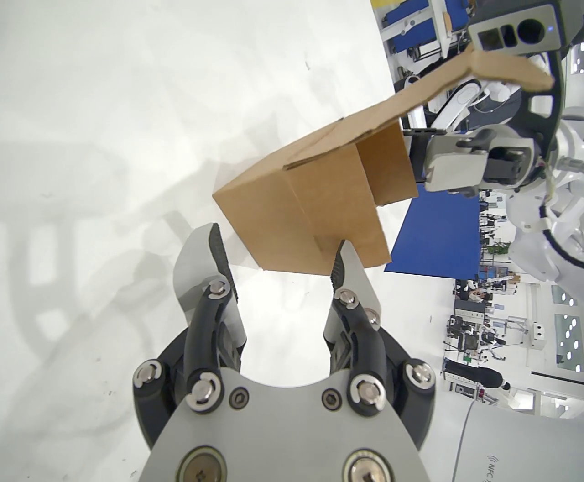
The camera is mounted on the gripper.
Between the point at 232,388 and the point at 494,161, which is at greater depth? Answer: the point at 494,161
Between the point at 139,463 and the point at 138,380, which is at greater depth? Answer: the point at 139,463
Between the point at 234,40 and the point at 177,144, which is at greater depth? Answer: the point at 234,40
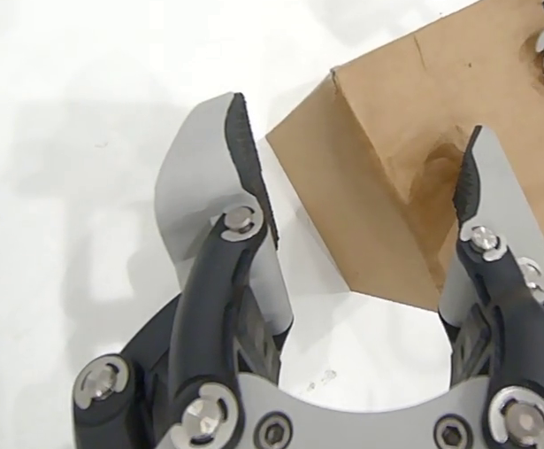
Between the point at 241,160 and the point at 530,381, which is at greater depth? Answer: the point at 241,160
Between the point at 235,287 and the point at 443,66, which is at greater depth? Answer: the point at 443,66
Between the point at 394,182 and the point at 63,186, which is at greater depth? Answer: the point at 63,186
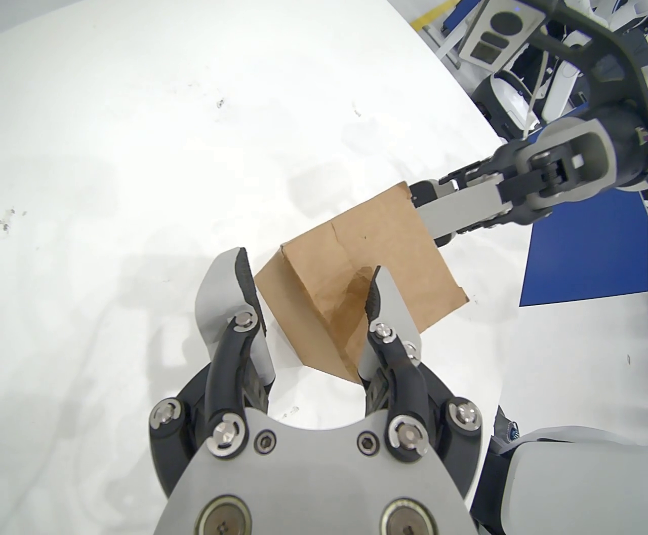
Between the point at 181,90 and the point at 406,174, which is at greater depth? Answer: the point at 406,174
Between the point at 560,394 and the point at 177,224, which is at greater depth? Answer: the point at 560,394
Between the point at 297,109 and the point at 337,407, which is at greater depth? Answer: the point at 297,109
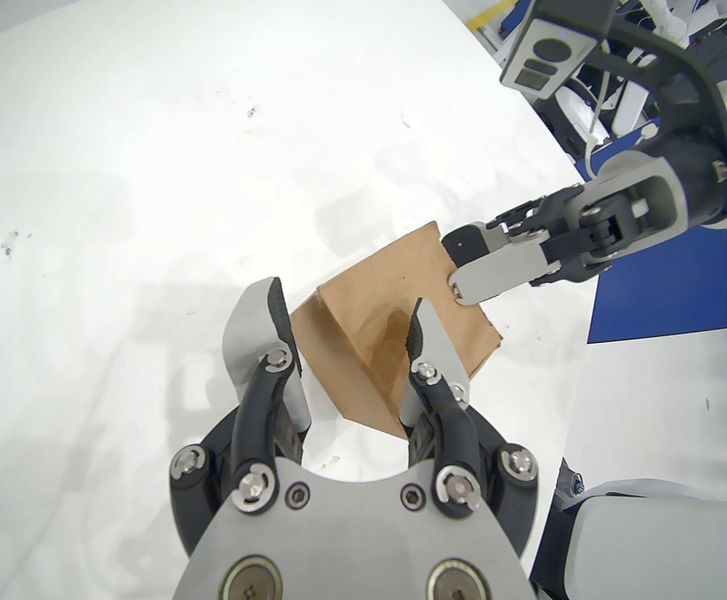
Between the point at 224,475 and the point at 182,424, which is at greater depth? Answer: the point at 182,424
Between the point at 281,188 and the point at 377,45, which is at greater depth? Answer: the point at 377,45
